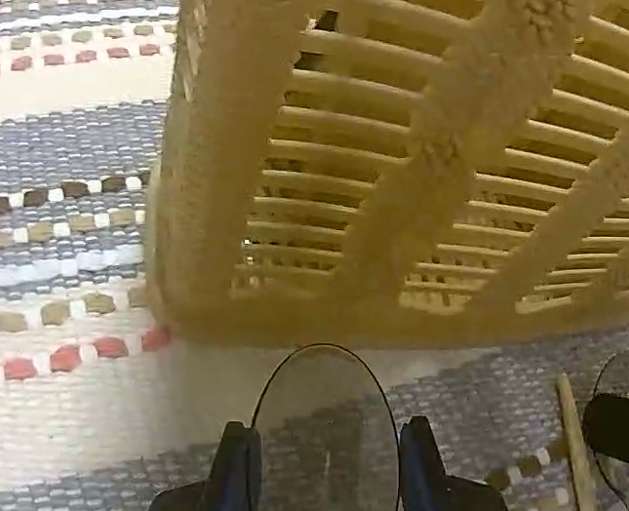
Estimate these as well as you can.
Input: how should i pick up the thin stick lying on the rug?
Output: pinch it gently around the middle and lift it straight up so it doesn't roll or catch on the weave.
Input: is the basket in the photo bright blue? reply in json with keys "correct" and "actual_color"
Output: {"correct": false, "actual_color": "yellowish cream"}
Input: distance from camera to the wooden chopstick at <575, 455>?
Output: In this image, the depth of the wooden chopstick at <575, 455> is roughly 6.4 inches.
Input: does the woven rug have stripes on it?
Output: yes, the rug is striped.
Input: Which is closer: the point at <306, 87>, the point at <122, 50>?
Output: Depth-wise, of the point at <306, 87> and the point at <122, 50>, the nearer is the point at <306, 87>.
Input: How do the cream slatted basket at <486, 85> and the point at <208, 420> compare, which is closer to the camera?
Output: Of the cream slatted basket at <486, 85> and the point at <208, 420>, the one in front from the camera's view is the cream slatted basket at <486, 85>.
